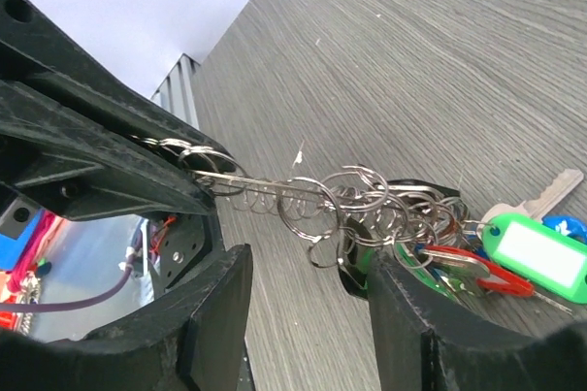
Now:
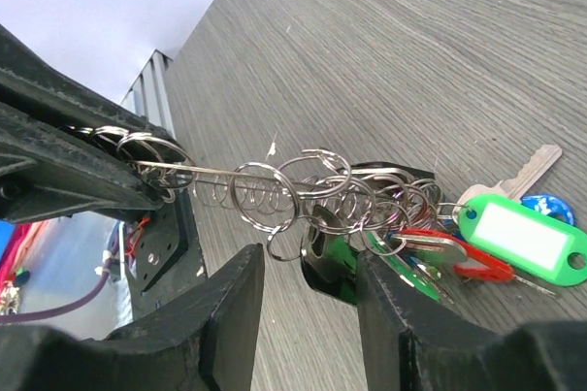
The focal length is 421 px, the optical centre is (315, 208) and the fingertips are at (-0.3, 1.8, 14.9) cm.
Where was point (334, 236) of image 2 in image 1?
[368, 247]
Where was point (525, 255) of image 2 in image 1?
[544, 273]
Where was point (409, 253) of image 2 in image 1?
[435, 266]
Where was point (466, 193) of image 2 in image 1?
[490, 211]
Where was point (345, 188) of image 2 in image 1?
[382, 204]
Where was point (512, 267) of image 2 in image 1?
[532, 283]
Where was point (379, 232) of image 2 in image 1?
[408, 245]
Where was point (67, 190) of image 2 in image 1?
[124, 192]
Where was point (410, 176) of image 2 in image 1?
[439, 193]
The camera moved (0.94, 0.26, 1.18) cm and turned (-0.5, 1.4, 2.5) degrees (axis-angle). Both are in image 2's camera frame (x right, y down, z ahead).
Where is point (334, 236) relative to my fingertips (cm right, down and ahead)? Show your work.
Same point in image 1: (368, 247)
Lens distortion: small
Without the rotation = (368, 247) rotated by (0.5, -1.4, -2.5) degrees = (359, 241)
Disparity in x = 359 − 334 = 25 px
Pixels from centre = 359 − 315 = 44 px
Depth = (focal length × move right − pixels from centre × move ahead) / disparity = (421 × 0.94 − 44 × 1.18) / 25 = (395.74 − 51.92) / 25 = 343.82 / 25 = 13.8 cm
Right of the camera = (x − centre x) × depth / focal length = (334 − 315) × 13.8 / 421 = 0.6 cm
Down from the camera = (y − centre y) × depth / focal length = (236 − 208) × 13.8 / 421 = 0.9 cm
From the fingertips = (right, down, depth) − fingertips = (0.6, 0.9, 13.8) − (-0.3, 1.8, 14.9) = (0.9, -0.9, -1.1) cm
Would the fingertips close on that exact spot? maybe
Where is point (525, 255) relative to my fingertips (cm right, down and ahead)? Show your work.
Same point in image 1: (544, 273)
Lens distortion: small
Without the rotation = (544, 273) rotated by (0.5, -1.4, -2.5) degrees = (533, 259)
Disparity in x = 533 − 525 = 8 px, too small to triangulate
Estimated depth ≈ 15.1 cm
Right of the camera = (x − centre x) × depth / focal length = (525 − 315) × 15.1 / 421 = 7.5 cm
Down from the camera = (y − centre y) × depth / focal length = (255 − 208) × 15.1 / 421 = 1.7 cm
From the fingertips = (right, down, depth) − fingertips = (7.5, 1.7, 15.1) − (-0.3, 1.8, 14.9) = (7.8, -0.1, 0.2) cm
Would the fingertips close on that exact spot? no
